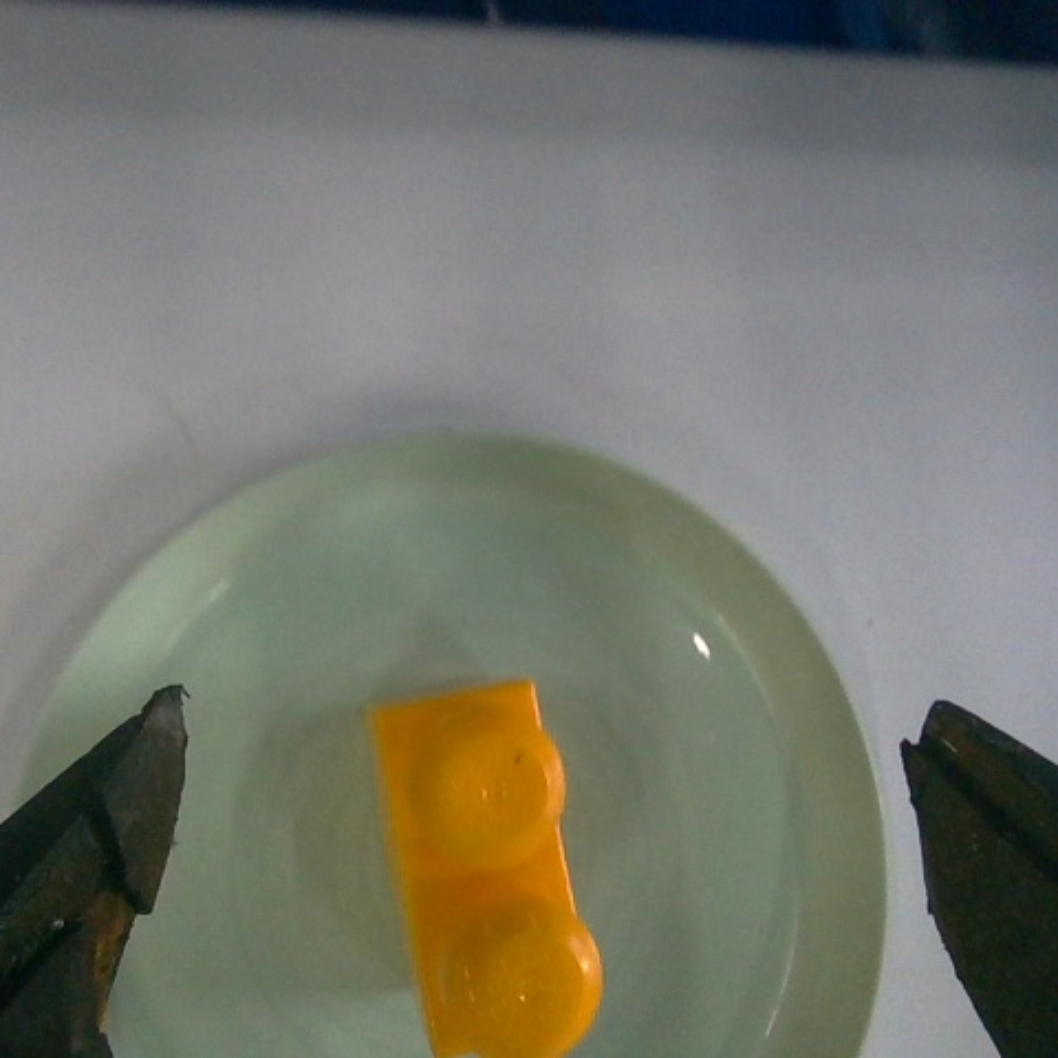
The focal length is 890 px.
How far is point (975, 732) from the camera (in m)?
0.088
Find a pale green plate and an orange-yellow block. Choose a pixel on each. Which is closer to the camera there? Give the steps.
Pale green plate: pixel (386, 571), depth ≈ 19.9 cm
Orange-yellow block: pixel (470, 761), depth ≈ 14.5 cm
Depths: 14.5 < 19.9
Closer: orange-yellow block
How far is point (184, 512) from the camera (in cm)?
19.7
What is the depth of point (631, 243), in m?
0.232
